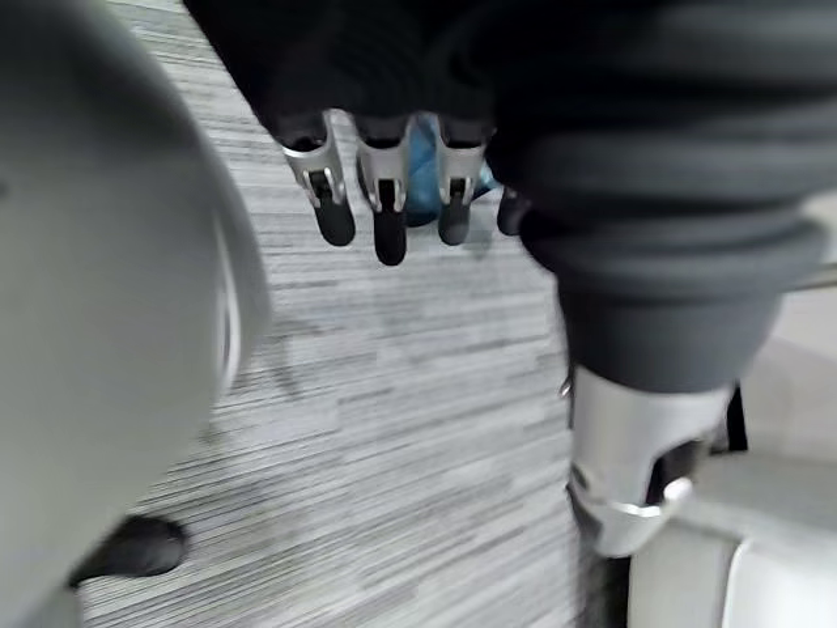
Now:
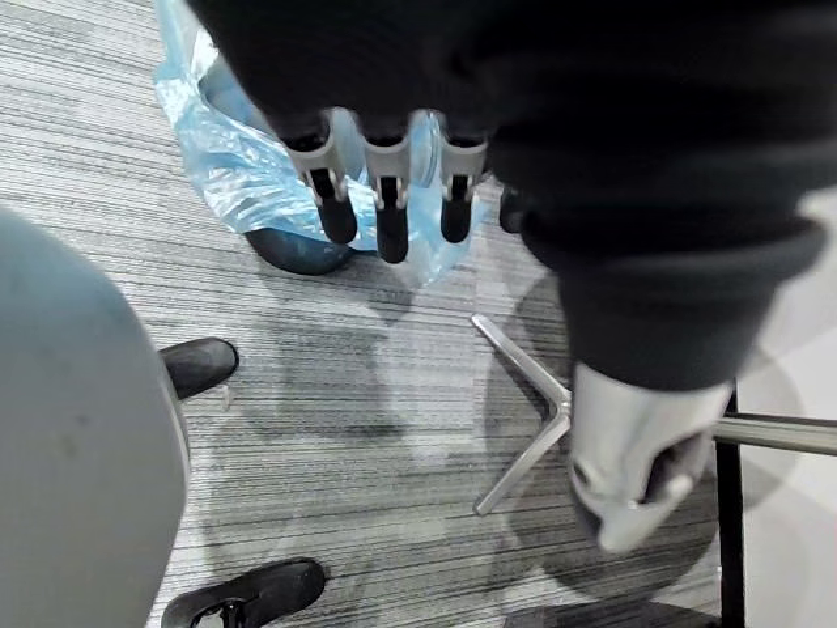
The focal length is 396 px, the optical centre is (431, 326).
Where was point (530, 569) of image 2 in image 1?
hidden
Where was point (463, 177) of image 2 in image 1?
on the gripper
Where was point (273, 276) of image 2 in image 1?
hidden
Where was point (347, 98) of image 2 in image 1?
on the gripper
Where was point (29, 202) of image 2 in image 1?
hidden
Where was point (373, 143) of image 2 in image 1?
on the gripper
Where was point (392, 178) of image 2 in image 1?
on the gripper
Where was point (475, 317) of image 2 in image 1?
hidden
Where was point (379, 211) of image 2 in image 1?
on the gripper
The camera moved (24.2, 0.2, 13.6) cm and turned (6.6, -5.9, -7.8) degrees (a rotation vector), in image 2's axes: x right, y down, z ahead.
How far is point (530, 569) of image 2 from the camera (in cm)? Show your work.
Match in image 1: hidden, so can't triangulate
Estimated depth ≈ 67.4 cm
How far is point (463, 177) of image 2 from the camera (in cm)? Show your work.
Match in image 1: it moves with the camera, so can't triangulate
Estimated depth ≈ 15.3 cm
